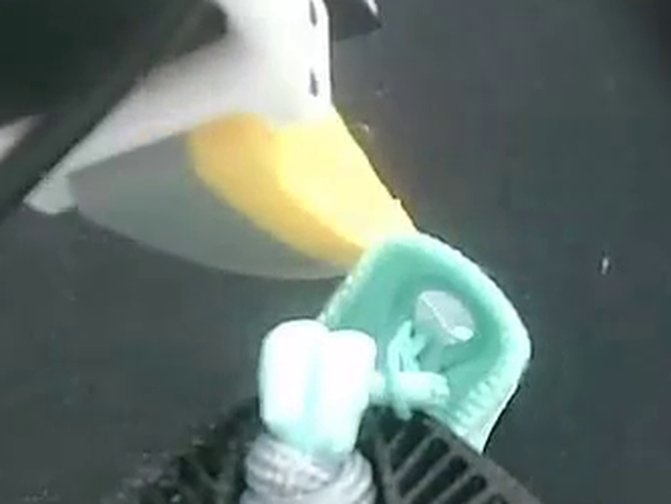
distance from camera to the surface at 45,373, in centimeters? Approximately 26.3 centimeters.
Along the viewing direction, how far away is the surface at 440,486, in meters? It's about 0.107 meters away.
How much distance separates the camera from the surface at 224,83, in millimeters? Roughly 111 millimeters from the viewpoint.
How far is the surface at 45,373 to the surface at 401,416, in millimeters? Around 170 millimeters.
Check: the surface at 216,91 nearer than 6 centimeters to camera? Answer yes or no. No.
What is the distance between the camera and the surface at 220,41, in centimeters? Depth: 10.9 centimeters.
